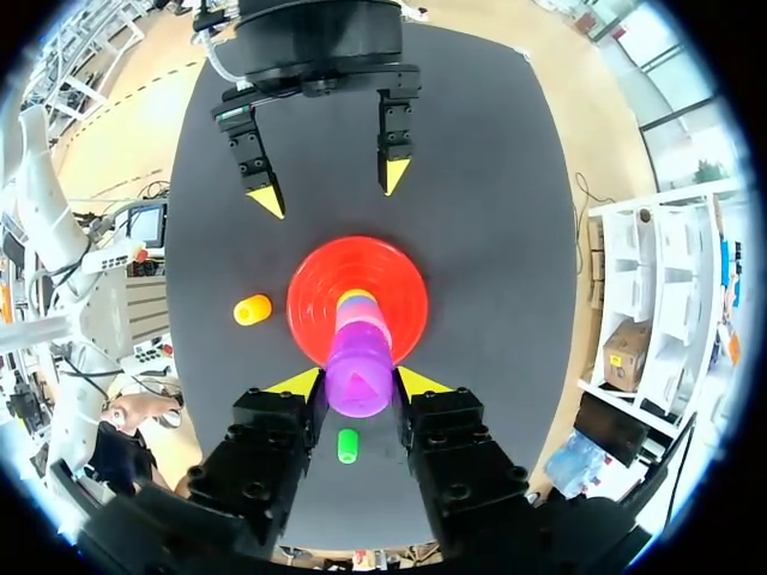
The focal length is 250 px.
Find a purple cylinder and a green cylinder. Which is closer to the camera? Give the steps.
Purple cylinder: pixel (357, 371), depth ≈ 10.0 cm
Green cylinder: pixel (348, 436), depth ≈ 30.9 cm
Depths: 10.0 < 30.9
Closer: purple cylinder
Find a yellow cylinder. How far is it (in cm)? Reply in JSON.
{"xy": [254, 308], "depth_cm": 26.5}
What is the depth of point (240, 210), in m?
0.304
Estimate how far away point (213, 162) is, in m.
0.298
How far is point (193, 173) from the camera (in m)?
0.298
